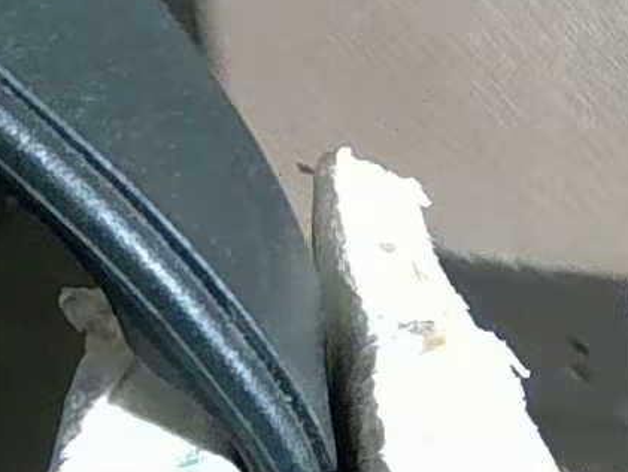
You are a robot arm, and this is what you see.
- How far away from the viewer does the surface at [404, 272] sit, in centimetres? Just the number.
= 10.5
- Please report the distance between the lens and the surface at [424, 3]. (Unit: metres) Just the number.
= 0.284
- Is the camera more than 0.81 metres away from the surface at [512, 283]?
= nope
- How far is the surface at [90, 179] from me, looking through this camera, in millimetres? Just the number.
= 76
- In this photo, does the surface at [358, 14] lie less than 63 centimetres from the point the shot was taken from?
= yep
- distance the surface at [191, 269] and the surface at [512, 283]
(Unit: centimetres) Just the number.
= 30.1
